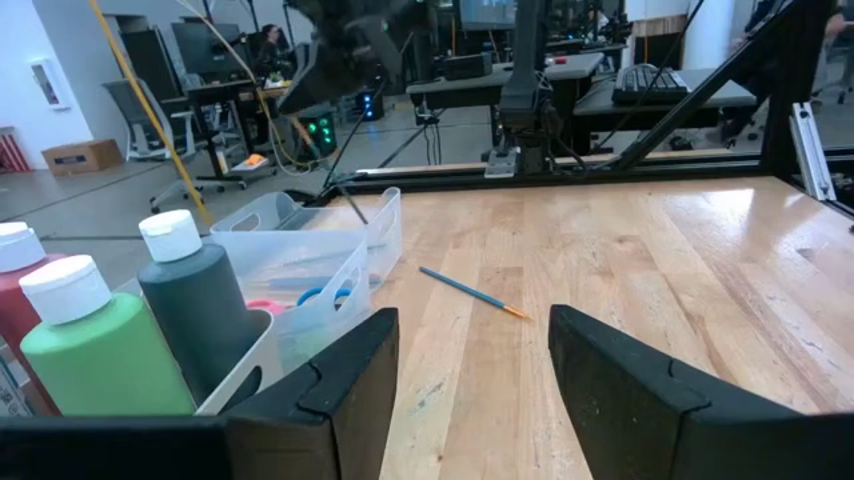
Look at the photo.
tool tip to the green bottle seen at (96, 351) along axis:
67 mm
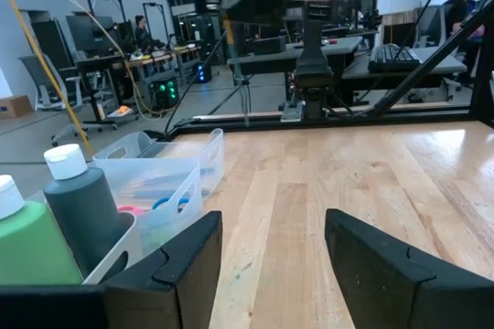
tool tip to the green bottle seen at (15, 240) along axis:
67 mm
